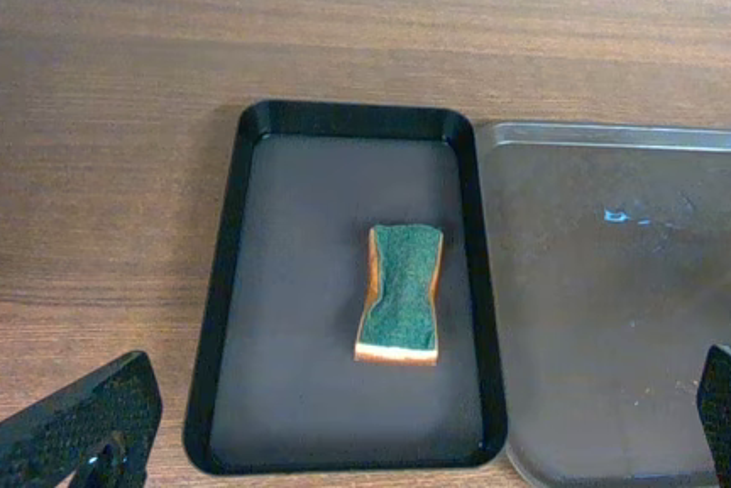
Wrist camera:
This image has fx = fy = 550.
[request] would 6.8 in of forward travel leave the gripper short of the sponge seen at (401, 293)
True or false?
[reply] True.
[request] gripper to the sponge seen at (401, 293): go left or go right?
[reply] Left.
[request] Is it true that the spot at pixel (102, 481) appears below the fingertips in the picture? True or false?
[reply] True.
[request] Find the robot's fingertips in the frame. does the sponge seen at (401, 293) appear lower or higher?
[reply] Higher.
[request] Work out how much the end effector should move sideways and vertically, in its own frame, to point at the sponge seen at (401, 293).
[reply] 0.9 in left and 6.3 in down.
